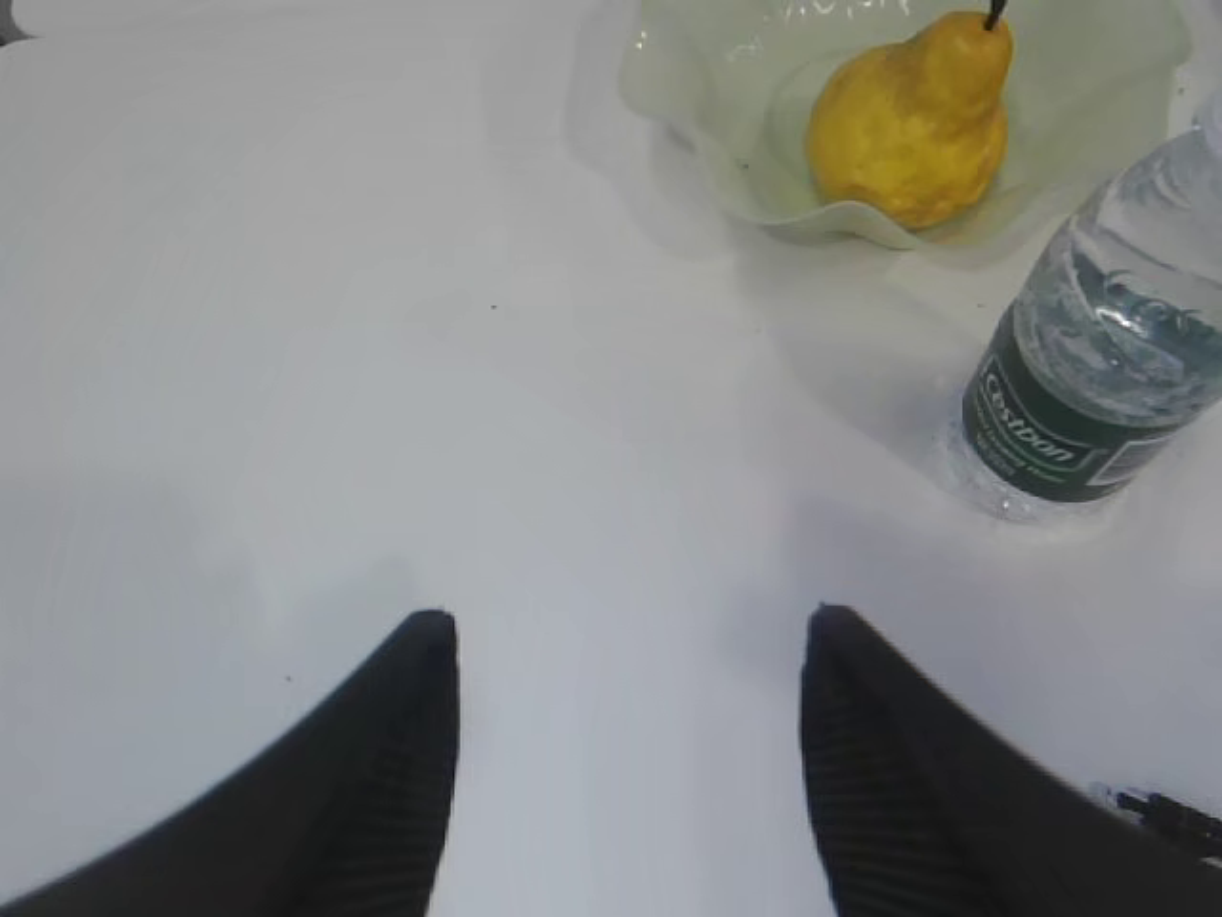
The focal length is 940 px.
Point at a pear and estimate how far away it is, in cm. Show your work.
Position in the image: (915, 119)
Opposite edges: (812, 113), (1006, 125)
Size in pixels = sqrt((1006 - 812)^2 + (125 - 113)^2) = 194 px
Real size ≈ 7.0 cm
Distance = focal length * real size / size in pixels = 940 * 7.0 / 194 = 33.9 cm
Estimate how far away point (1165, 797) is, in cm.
28.5
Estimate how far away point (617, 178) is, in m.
0.411
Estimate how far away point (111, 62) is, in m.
0.464
